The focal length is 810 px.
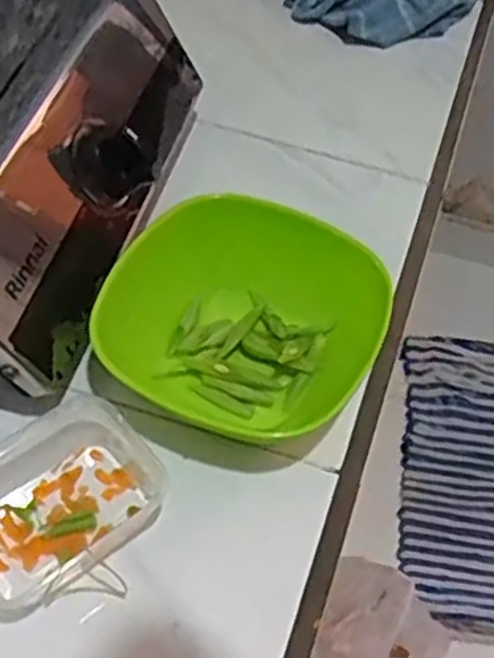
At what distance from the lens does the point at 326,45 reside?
0.67 m

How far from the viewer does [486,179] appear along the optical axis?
1.48 metres

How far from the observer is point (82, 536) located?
421mm

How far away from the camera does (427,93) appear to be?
64.3 centimetres

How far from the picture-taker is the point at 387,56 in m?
0.66

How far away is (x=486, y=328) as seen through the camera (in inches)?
59.01

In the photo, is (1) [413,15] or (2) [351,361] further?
(1) [413,15]

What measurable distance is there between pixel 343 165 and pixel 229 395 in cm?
21.6

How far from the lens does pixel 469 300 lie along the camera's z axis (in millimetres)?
1506

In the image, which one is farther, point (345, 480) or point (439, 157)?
point (439, 157)

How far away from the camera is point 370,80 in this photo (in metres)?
0.65

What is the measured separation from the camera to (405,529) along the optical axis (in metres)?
1.28

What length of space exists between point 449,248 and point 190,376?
1155mm

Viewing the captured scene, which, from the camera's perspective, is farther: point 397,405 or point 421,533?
point 397,405

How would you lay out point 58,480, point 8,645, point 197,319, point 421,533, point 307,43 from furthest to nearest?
point 421,533
point 307,43
point 197,319
point 58,480
point 8,645

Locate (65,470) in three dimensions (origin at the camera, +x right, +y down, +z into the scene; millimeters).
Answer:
(-100, 78, 447)

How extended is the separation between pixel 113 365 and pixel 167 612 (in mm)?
129

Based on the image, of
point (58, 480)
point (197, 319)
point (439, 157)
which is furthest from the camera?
point (439, 157)

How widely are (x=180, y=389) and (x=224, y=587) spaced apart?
0.394 ft

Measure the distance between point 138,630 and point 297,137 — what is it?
0.38 m

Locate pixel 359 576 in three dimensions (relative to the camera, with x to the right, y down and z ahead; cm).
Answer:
(14.8, 32.5, 104.5)

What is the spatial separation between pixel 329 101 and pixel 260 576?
378 millimetres

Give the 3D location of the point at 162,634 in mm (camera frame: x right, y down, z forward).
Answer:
(-42, 151, 395)
